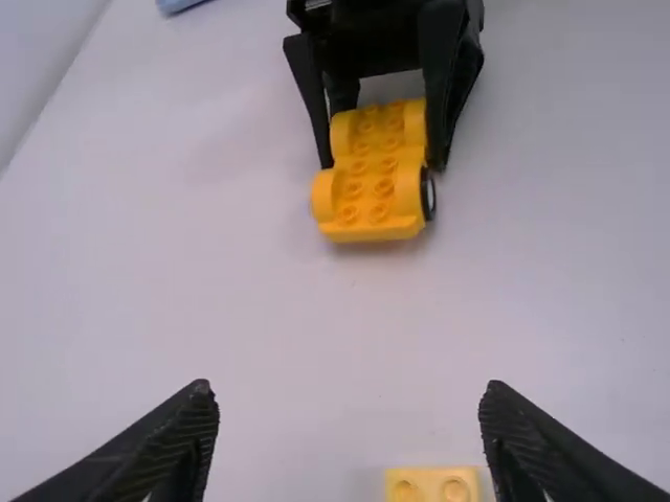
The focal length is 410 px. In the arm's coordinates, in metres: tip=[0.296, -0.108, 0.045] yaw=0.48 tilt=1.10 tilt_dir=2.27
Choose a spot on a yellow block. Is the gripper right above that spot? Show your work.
Yellow block: pixel (366, 199)
Going straight down, the gripper lands at: (433, 454)
Offset right in the image ~ -0.012 m
Offset up in the image ~ 0.113 m
Image right, in the arm's axes = (cos(yaw), sin(yaw)) = (cos(0.48), sin(0.48)) = (0.887, 0.462)
Image up, in the arm's axes = (-sin(yaw), cos(yaw)) = (-0.462, 0.887)
Move = offset right * image right + offset up * image up = -0.012 * (0.887, 0.462) + 0.113 * (-0.462, 0.887) = (-0.063, 0.095) m
Goal = tip + move = (0.296, -0.108) + (-0.063, 0.095) = (0.233, -0.013) m
Length of the move = sqrt((-0.063)**2 + 0.095**2) = 0.114 m
Lined up (within 0.02 m)? 0.114 >= 0.02, so no
